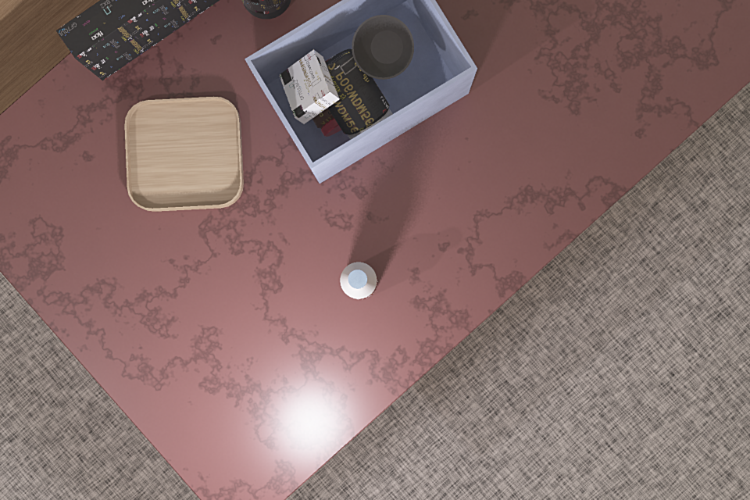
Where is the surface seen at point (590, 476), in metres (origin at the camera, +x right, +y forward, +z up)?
(0.502, 2.890, -0.528)

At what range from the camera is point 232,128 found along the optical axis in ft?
7.005

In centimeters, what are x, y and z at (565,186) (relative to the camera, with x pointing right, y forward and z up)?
(32.6, 212.5, 10.9)

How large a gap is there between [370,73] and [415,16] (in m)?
0.212

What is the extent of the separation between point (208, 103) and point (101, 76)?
18.8 cm

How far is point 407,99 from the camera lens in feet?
7.000

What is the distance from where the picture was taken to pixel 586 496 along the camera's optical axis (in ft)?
9.473

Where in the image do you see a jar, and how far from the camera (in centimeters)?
(355, 96), 198.2 centimeters

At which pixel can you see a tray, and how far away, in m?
[183,154], 2.134 m

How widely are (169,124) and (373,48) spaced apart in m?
0.394

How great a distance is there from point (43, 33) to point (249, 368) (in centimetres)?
82.2

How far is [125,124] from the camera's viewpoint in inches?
83.29

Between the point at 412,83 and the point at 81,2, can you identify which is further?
the point at 81,2

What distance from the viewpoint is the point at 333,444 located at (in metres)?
2.108

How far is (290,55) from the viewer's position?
2034mm

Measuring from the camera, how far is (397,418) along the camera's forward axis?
2.902m

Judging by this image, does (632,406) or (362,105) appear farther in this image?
(632,406)

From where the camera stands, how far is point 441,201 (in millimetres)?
2127

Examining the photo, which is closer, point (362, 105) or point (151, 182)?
point (362, 105)
